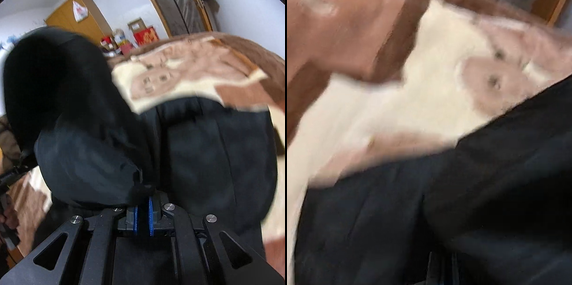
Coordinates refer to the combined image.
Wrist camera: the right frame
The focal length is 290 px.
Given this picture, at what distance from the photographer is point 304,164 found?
297mm

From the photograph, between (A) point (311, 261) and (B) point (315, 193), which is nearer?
(A) point (311, 261)

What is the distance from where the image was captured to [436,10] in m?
0.610

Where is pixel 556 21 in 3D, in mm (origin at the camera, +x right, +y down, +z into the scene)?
(1234, -1261, 2520)

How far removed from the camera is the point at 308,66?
1.423 ft

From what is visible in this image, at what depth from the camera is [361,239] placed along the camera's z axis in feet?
0.629

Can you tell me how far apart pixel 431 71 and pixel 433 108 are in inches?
4.53

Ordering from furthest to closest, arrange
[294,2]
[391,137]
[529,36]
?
[529,36]
[294,2]
[391,137]

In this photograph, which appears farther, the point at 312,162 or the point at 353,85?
the point at 353,85

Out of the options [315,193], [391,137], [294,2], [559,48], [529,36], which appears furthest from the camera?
[559,48]

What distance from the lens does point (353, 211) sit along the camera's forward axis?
207 mm

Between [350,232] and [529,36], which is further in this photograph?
[529,36]

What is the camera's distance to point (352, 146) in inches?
13.16

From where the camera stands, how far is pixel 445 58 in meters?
0.558

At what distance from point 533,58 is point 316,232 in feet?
2.260

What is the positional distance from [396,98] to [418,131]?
2.65 inches

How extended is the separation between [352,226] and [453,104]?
313mm

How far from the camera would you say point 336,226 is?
0.645 feet

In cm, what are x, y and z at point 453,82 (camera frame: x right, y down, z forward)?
(4.4, -11.1, 52.2)

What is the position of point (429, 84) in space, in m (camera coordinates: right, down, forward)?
(0.000, -0.099, 0.487)

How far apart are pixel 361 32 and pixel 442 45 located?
6.63 inches

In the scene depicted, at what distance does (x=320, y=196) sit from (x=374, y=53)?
0.338 meters

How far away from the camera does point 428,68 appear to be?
52.5cm
